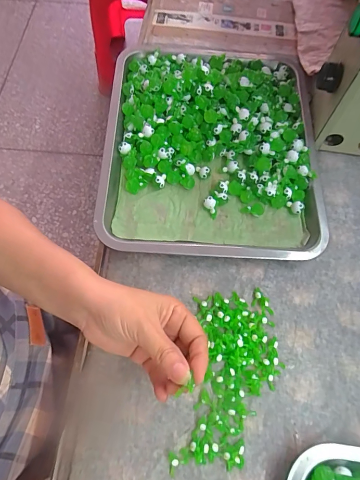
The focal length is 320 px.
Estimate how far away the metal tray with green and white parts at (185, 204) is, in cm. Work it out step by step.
Opposite edges: (94, 212), (326, 212)
True size ≈ 29.9 cm
Size in pixels = 326 − 94 = 232 px
Distance = focal length × true size / size in pixels = 320 × 29.9 / 232 = 41.2 cm
